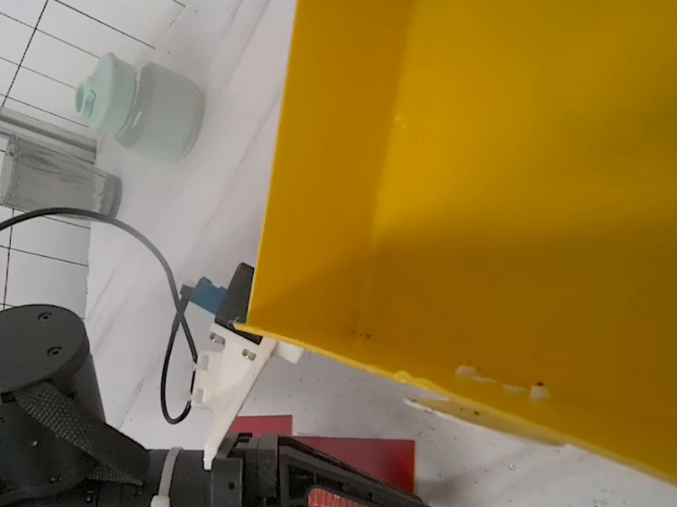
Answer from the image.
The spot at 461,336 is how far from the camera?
21.9 cm
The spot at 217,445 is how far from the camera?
24.7 cm
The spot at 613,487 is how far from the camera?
24.0 cm
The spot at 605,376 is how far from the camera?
18.3 cm
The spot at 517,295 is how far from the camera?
20.7 cm
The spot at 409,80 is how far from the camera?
25.7 cm
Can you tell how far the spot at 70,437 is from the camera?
20.5 cm
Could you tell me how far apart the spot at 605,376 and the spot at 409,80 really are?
13.4 cm
